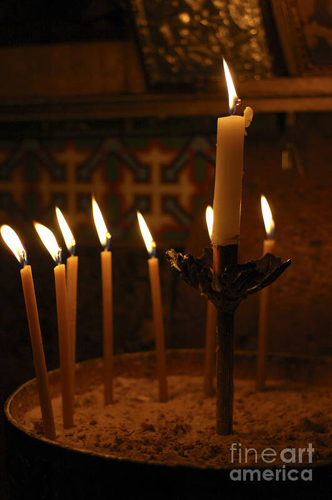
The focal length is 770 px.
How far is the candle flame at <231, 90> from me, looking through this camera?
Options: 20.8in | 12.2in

20.8in

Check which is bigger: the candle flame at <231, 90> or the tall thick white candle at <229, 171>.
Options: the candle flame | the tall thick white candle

the tall thick white candle

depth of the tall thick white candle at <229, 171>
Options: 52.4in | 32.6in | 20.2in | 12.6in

20.2in

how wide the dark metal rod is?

0.4in

